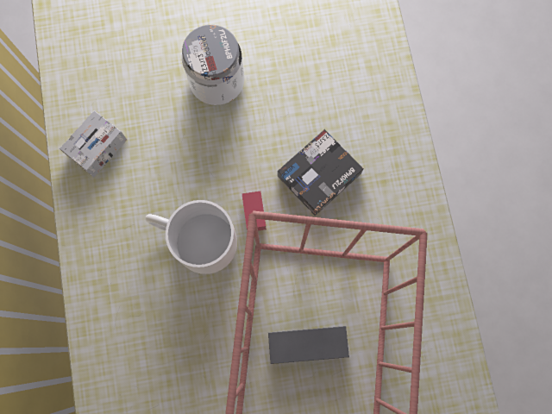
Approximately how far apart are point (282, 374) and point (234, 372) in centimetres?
22.3

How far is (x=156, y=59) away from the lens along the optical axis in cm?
89.5

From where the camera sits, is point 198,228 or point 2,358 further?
point 2,358

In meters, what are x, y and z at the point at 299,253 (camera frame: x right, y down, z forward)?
(0.032, 0.062, 0.829)

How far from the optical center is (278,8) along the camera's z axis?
0.913 m

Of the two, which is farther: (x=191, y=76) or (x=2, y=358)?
(x=2, y=358)

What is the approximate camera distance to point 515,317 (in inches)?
57.19

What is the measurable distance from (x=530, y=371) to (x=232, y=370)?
3.505ft

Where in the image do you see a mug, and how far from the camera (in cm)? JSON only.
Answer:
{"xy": [199, 235], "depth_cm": 83.6}

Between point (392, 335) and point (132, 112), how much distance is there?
1.552 ft

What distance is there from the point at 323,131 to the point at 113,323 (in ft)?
1.245

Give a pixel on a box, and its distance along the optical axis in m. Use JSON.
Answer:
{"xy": [319, 172], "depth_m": 0.830}

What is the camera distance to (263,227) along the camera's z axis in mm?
821

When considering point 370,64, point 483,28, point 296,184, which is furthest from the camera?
point 483,28

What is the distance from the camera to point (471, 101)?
156.8 cm

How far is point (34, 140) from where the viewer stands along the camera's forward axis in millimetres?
1233

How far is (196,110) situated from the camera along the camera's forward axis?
87.8 centimetres

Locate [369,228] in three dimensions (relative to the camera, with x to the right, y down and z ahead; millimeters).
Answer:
(94, 22, 623)

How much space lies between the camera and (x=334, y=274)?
82.9 centimetres
